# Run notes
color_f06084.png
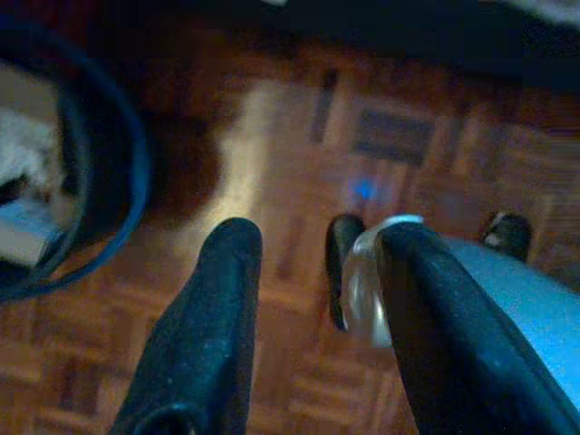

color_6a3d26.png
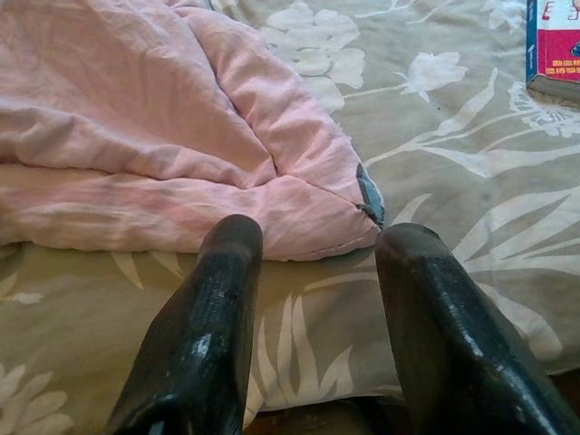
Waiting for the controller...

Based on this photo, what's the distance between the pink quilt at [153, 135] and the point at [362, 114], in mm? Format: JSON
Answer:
{"result_mm": 136}
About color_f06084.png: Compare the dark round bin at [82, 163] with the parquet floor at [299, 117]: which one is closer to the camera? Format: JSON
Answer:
{"result": "dark round bin"}
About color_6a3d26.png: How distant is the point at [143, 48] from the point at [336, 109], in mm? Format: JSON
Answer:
{"result_mm": 126}
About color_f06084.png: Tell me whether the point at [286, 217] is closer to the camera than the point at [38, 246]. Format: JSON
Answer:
{"result": false}
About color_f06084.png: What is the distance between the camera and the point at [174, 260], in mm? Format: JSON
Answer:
{"result_mm": 653}
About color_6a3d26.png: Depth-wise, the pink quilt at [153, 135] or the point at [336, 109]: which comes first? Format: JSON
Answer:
{"result": "pink quilt at [153, 135]"}
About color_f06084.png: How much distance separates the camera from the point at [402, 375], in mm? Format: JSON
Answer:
{"result_mm": 85}
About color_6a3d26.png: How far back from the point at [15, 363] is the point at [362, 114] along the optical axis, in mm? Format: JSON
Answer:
{"result_mm": 59}
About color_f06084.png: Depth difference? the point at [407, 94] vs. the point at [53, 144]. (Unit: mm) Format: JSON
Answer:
{"result_mm": 129}
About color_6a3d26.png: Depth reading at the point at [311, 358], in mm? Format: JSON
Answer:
{"result_mm": 203}
